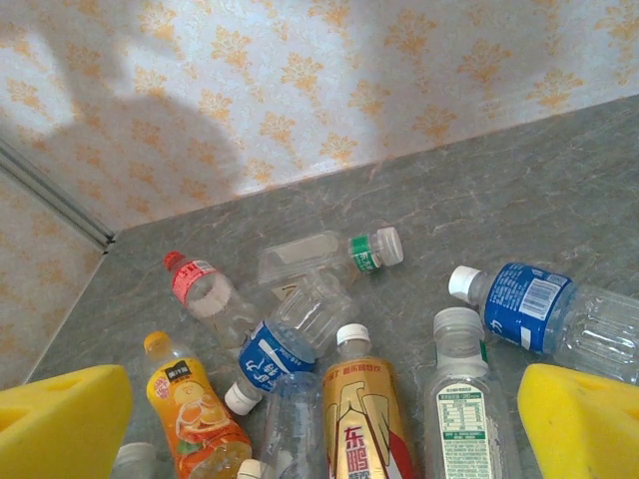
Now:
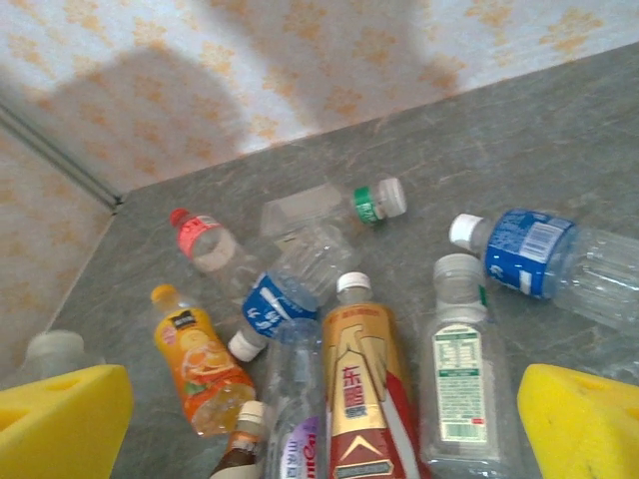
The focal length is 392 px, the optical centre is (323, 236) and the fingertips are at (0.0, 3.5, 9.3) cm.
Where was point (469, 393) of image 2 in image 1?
[475, 458]
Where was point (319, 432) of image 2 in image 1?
out of view
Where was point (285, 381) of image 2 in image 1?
[284, 439]
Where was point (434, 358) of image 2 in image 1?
[438, 418]
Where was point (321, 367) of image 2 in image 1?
[322, 424]
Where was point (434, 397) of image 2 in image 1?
[440, 461]
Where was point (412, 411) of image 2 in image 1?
[417, 474]
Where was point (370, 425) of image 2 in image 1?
out of view
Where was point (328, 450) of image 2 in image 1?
out of view
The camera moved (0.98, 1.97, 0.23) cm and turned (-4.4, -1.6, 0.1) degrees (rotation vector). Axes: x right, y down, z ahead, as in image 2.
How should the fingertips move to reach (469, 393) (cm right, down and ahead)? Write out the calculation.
Same point in image 1: (475, 458)
Lens distortion: small
With the camera's turn undone = (475, 458) rotated by (4.4, 1.6, -0.1) degrees = (482, 422)
Shift in y = 422 - 393 = 29 px
Pixels from centre = 422 - 236 = 186 px
Depth = (focal length * move down - pixels from centre * move ahead) / shift = (392 * 1.97 - 186 * 0.23) / 29 = (772.24 - 42.78) / 29 = 729.46 / 29 = 25.2 cm
Right of the camera ≈ 9.4 cm
Down from the camera ≈ 10.2 cm
Offset = (right, down, depth) - fingertips = (9.4, 10.2, 25.2) - (0.0, 3.5, 9.3) = (9.4, 6.7, 15.9) cm
Between the fingers? no
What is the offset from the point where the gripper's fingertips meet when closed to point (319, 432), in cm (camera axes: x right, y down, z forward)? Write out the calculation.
Same point in image 1: out of view, so can't triangulate
Estimated depth ≈ 30.0 cm
Right of the camera ≈ -0.3 cm
Down from the camera ≈ 15.2 cm
Offset = (right, down, depth) - fingertips = (-0.3, 15.2, 30.0) - (0.0, 3.5, 9.3) = (-0.3, 11.7, 20.7) cm
Between the fingers? no
